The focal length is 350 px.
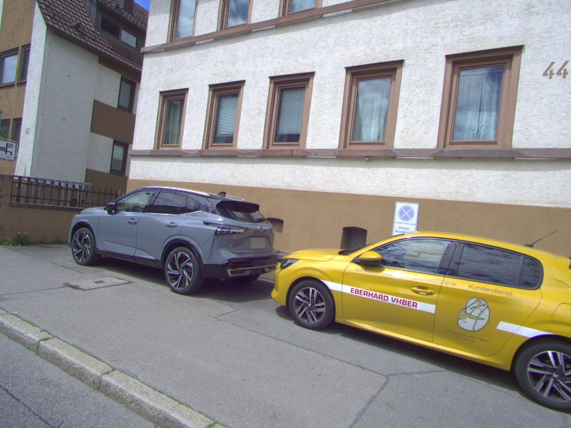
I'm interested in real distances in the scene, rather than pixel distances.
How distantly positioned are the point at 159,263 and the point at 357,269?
3221 millimetres

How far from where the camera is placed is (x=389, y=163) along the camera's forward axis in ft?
21.5

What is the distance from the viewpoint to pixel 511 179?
18.3 feet

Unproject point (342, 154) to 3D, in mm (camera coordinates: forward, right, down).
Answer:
(6924, 1112, -1116)

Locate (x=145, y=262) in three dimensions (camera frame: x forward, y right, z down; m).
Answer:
(5.84, -2.33, 0.78)

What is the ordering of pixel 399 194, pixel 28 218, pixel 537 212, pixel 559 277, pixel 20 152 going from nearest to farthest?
pixel 559 277 < pixel 537 212 < pixel 399 194 < pixel 28 218 < pixel 20 152

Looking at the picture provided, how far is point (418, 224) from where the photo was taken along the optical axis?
6.20 meters

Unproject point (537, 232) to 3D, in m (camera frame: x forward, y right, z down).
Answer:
(5.33, 3.80, 0.27)

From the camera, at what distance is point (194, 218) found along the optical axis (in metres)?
5.49

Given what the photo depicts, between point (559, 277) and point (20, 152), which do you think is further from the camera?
point (20, 152)

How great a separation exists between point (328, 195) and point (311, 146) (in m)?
1.09

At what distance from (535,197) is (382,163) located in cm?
243

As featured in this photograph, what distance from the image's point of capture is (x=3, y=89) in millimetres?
14776

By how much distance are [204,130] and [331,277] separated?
5.96 metres

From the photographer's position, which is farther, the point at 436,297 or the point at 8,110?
the point at 8,110

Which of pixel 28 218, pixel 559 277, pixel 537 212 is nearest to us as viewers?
pixel 559 277

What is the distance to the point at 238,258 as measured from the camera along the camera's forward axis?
5.30m

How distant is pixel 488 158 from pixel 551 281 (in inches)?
113

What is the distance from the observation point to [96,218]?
6.51 metres

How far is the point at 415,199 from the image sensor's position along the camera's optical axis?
6.23 metres

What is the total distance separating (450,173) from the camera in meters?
6.03

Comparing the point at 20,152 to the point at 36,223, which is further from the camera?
the point at 20,152

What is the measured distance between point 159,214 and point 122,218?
862 millimetres
